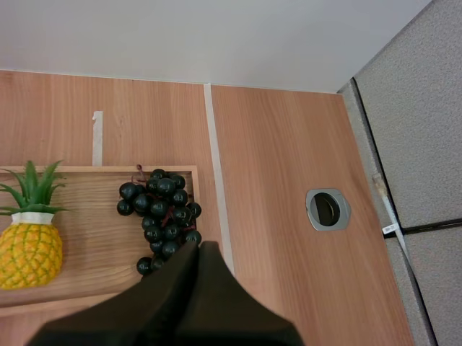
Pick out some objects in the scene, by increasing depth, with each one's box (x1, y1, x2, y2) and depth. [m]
1. yellow toy pineapple: [0, 161, 65, 290], 0.267 m
2. black grape bunch: [117, 165, 202, 278], 0.329 m
3. wooden tray: [0, 166, 201, 346], 0.336 m
4. white cable: [372, 173, 415, 278], 0.460 m

